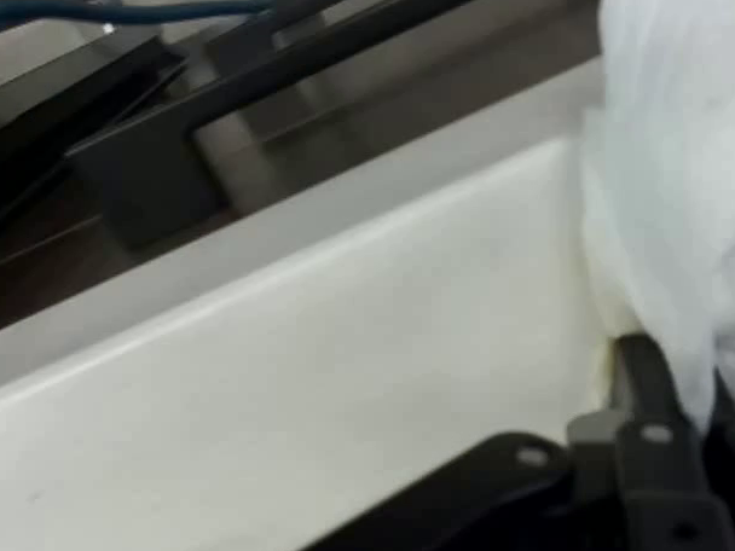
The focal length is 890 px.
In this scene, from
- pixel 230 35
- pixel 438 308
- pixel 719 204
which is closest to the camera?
pixel 719 204

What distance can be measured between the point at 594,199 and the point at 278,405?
7.0cm

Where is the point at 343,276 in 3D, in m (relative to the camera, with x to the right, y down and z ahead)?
(-0.004, 0.000, 0.161)

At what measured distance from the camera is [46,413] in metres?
0.171

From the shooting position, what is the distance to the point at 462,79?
0.296 m

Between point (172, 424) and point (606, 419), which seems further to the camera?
point (172, 424)

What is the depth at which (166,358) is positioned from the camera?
0.167 metres

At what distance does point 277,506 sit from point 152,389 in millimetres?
34

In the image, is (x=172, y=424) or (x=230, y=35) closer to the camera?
(x=172, y=424)

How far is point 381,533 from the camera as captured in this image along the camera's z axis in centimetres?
10.3

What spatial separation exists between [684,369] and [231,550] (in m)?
0.098

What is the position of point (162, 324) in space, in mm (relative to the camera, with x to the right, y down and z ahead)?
(-36, 9, 166)

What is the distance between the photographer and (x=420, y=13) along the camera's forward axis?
0.842ft

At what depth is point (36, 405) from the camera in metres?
0.171

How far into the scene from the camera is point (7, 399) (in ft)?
0.560

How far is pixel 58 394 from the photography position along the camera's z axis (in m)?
0.170

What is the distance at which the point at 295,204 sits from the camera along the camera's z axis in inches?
7.41

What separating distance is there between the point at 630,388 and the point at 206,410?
7.9 centimetres

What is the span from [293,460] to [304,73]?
129mm

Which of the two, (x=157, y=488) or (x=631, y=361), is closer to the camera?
(x=631, y=361)

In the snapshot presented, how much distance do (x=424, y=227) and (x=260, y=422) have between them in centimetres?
5.0

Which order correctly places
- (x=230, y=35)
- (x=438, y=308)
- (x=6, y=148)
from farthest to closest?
1. (x=6, y=148)
2. (x=230, y=35)
3. (x=438, y=308)

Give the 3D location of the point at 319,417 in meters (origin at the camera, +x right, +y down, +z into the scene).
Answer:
(-0.009, 0.027, 0.172)
